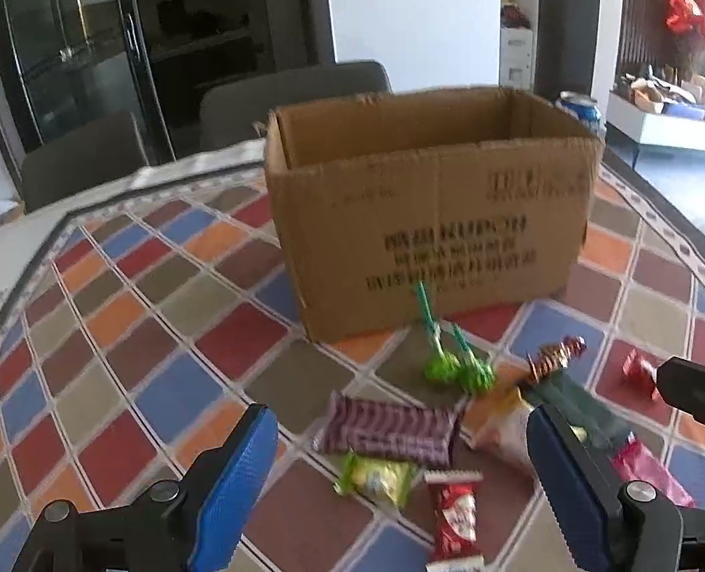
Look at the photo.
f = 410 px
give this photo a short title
sweets beside a cardboard box

Which one is more in the foreground, the red wrapped bar at <455, 520> or the small red candy at <639, 368>?
red wrapped bar

distance camera the small green packet at <377, 477>
Answer in centimetres. Round it.
23

is the camera less than 60 cm away from the purple striped packet at <387, 428>
Write 1 for yes and 0 for no.
1

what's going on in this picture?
a gripper with blue-lined fingers is over a table with an open cardboard box and a bunch of wrapped snacks and sweets in front of it.

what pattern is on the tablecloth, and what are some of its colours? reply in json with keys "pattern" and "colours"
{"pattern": "diamond checks", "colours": ["red", "orange", "blue", "brown", "beige"]}

Is point <253, 207> more distant from the camera than 70 cm? Write 1 for yes and 0 for no.
0

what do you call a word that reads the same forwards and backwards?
a palindrome

